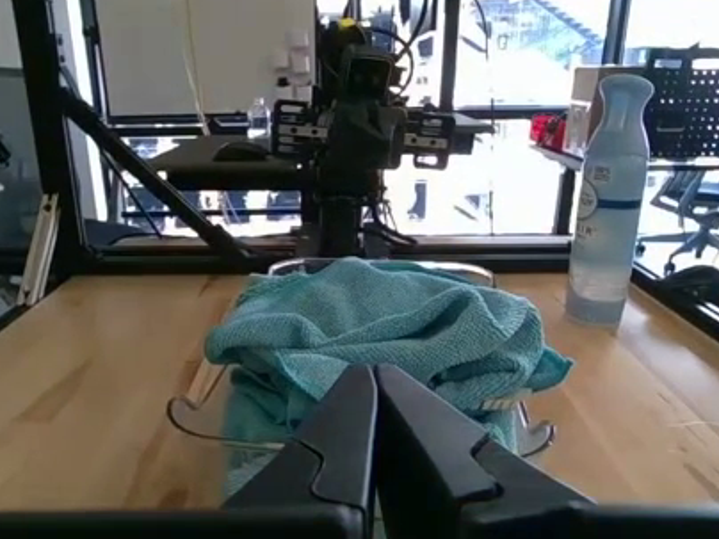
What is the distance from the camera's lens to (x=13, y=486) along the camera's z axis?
1.145ft

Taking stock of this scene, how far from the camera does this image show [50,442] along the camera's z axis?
1.302 feet

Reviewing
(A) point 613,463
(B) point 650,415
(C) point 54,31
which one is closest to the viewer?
(A) point 613,463

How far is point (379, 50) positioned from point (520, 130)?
3606 millimetres

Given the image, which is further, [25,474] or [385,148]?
[385,148]

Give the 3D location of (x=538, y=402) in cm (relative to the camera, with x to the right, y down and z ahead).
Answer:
(14.1, 10.6, 46.6)

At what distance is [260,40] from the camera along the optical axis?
347.6 centimetres

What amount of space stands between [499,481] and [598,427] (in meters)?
0.415

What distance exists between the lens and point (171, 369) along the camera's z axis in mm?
508

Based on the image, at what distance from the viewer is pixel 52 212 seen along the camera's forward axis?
71.6 centimetres

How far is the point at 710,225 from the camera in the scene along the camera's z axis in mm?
3497

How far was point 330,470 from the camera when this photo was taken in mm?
65

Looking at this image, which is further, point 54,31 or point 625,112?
point 54,31

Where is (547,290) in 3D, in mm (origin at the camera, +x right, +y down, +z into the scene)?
(228, 27, 724)

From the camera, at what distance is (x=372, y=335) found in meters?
0.288

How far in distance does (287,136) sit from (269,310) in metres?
0.307

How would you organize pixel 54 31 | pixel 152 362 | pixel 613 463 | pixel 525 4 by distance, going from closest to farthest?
pixel 613 463 → pixel 152 362 → pixel 54 31 → pixel 525 4

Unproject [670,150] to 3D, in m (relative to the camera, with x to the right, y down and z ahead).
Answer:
(1.297, -0.498, 2.527)

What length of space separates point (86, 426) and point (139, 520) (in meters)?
0.442

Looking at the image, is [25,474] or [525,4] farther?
[525,4]

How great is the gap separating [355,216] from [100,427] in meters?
0.425

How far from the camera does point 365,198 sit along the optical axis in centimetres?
74.0

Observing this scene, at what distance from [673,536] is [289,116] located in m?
0.574
